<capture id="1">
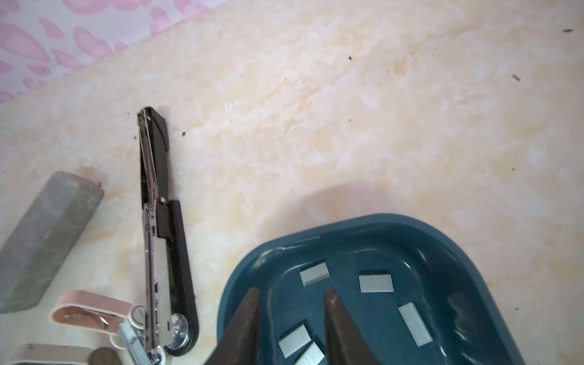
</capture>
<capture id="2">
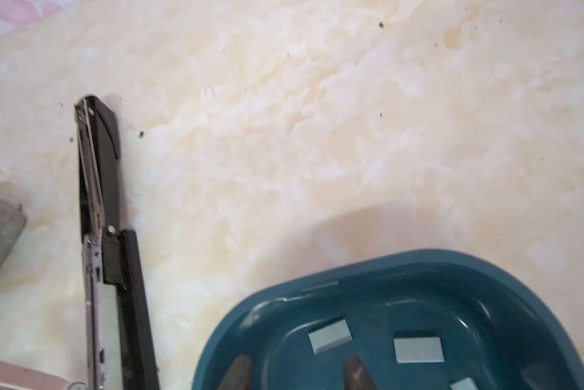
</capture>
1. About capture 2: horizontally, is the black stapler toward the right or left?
left
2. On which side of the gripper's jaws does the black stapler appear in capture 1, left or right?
left
